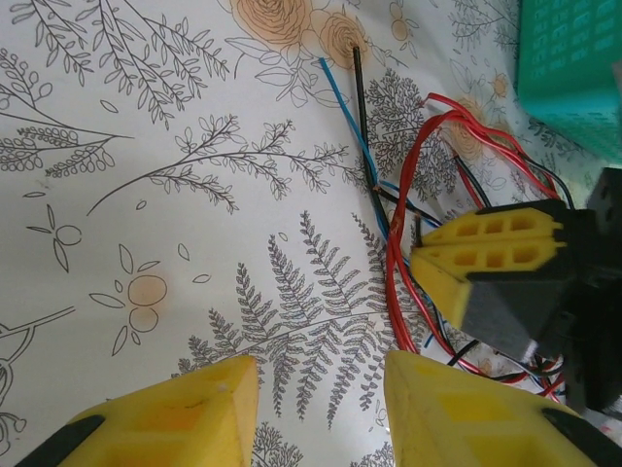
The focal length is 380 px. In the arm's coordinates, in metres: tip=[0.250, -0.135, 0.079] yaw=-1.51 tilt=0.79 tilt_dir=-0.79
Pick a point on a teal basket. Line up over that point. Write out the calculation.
Teal basket: pixel (570, 38)
Spot straight below the gripper: (218, 329)
Error right in the picture ≈ 0.215 m
Error up in the picture ≈ 0.160 m
Picture right, in the arm's axes = (cos(yaw), sin(yaw)) = (cos(-1.51), sin(-1.51)) = (0.061, -0.998)
Picture up, in the arm's axes = (-sin(yaw), cos(yaw)) = (0.998, 0.061)
Move = error right × picture right + error up × picture up = 0.215 × (0.061, -0.998) + 0.160 × (0.998, 0.061) = (0.173, -0.205) m
Goal = tip + move = (0.250, -0.135) + (0.173, -0.205) = (0.423, -0.340) m
Length of the move = √(0.173² + (-0.205)²) = 0.268 m
Lined up before the move (within 0.02 m)? 0.268 ≥ 0.02, so no
